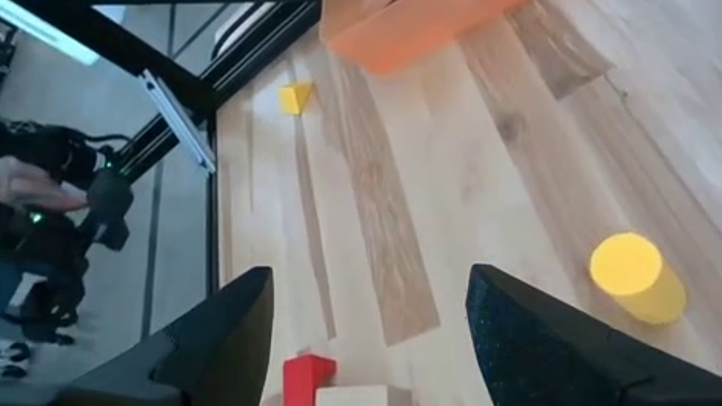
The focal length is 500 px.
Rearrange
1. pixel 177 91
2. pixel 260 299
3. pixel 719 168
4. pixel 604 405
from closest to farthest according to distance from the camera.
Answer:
pixel 604 405 → pixel 260 299 → pixel 719 168 → pixel 177 91

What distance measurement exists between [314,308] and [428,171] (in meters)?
0.149

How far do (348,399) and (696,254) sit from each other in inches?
8.62

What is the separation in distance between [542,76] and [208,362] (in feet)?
1.192

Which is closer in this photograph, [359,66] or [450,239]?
[450,239]

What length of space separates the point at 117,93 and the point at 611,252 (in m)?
3.476

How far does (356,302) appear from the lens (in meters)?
0.398

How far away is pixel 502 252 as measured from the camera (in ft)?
1.112

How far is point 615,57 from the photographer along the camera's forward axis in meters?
0.345

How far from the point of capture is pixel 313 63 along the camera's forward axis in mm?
573

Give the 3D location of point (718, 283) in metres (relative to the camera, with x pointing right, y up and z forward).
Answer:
(0.179, -0.041, 0.262)

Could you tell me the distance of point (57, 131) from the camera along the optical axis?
71.9 centimetres

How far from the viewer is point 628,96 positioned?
32.9cm

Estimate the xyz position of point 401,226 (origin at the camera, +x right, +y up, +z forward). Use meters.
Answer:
(0.031, -0.019, 0.401)

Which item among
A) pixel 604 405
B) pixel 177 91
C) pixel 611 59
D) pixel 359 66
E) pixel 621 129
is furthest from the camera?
pixel 177 91

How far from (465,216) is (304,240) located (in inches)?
6.41

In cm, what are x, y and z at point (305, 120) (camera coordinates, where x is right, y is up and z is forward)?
(-6.1, 8.9, 53.9)

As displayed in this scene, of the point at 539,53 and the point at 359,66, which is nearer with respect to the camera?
the point at 539,53

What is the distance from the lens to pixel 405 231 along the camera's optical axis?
15.57 inches

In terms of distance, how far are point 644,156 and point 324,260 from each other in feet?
0.827

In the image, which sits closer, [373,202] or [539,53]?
[539,53]

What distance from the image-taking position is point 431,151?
0.411m

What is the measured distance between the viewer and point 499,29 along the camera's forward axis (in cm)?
41.8
